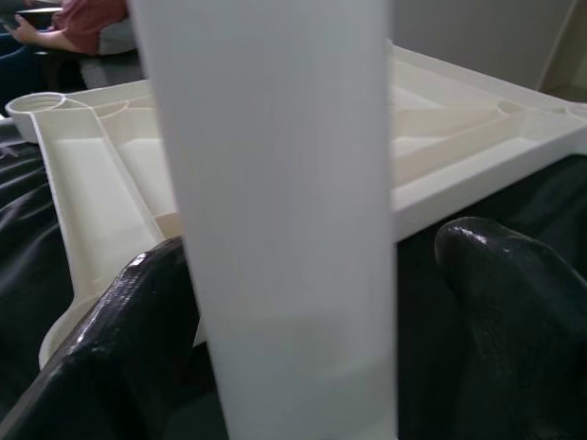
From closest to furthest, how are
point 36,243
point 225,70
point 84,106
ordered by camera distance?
point 225,70 → point 36,243 → point 84,106

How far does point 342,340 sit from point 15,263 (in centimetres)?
26.9

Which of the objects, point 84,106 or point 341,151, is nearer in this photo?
point 341,151

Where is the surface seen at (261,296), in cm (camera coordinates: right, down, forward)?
(-0.5, 1.3, 6.6)

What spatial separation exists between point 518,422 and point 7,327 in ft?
0.809

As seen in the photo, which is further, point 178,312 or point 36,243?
point 36,243

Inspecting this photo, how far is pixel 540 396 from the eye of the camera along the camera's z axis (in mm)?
63

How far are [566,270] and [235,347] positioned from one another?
6.1 centimetres

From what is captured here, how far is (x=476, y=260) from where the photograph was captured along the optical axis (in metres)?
0.080

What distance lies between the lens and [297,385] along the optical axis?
7.4cm

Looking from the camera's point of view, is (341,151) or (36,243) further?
(36,243)

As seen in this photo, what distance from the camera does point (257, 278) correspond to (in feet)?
0.214

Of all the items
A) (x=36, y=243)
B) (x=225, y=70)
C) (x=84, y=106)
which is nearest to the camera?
(x=225, y=70)

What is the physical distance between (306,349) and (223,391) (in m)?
0.023

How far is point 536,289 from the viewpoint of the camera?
0.065 meters

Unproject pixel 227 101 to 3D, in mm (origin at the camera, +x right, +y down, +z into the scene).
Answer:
(-11, -19, 62)

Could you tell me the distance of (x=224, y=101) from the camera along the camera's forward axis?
6.2 centimetres

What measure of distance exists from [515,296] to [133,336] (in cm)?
6.5

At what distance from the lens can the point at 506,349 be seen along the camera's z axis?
70mm

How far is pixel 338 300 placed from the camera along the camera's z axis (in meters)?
0.071

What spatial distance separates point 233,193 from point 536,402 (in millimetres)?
62

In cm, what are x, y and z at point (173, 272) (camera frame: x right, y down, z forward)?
(-2.3, 1.0, 7.4)

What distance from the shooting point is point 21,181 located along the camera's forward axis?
344 mm
